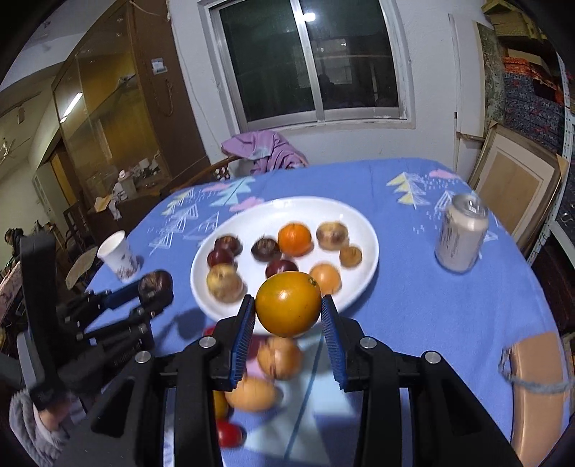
Cropping away the half of the image without the paper cup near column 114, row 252, which half would be kept, left or right?
=> left
If someone accidentally deleted half the image and the paper cup vanished, which half went, right or left?
=> left
